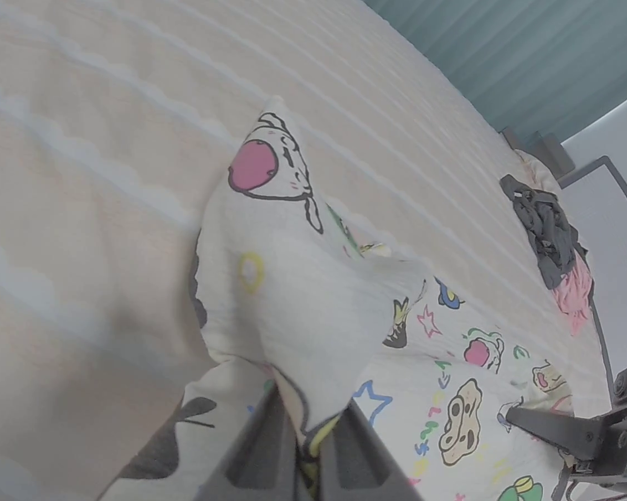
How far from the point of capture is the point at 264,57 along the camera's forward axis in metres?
0.272

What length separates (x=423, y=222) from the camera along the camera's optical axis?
31.3cm

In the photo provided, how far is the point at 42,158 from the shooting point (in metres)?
0.112

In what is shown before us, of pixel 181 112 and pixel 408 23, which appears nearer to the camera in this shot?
pixel 181 112

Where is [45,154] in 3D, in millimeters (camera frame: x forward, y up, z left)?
(114, 49, 146)

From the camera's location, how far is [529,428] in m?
0.146

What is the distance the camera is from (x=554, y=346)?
1.526 ft

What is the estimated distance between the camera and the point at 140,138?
0.153 meters

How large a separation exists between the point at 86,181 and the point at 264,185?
11.3 centimetres

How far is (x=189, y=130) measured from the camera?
0.179 meters

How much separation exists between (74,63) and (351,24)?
25.13 inches

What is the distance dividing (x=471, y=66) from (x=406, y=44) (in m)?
0.633

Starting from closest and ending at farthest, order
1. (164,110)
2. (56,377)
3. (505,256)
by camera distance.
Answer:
1. (56,377)
2. (164,110)
3. (505,256)

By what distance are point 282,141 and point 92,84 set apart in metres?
0.164

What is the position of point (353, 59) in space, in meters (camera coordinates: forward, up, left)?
(0.427, 0.324, -0.070)

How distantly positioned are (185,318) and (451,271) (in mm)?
278

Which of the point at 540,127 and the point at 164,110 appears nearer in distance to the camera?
the point at 164,110

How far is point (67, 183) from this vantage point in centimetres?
11.8

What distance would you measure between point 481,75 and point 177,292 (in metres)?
1.760

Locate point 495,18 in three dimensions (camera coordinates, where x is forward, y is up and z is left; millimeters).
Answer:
(983, 1095, -893)

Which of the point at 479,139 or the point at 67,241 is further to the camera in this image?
the point at 479,139

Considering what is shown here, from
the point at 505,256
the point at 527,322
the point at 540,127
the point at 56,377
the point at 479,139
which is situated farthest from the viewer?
the point at 540,127

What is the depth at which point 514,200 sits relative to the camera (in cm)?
67.1
